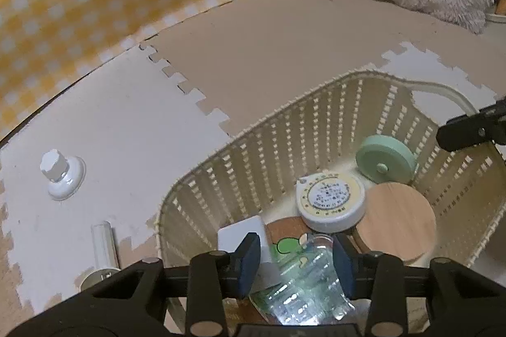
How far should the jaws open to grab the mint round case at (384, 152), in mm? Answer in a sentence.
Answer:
The width across the mint round case at (384, 152) works out to 51 mm.
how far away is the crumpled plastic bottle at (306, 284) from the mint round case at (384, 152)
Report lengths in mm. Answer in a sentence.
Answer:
The distance separating the mint round case at (384, 152) and the crumpled plastic bottle at (306, 284) is roughly 116 mm.
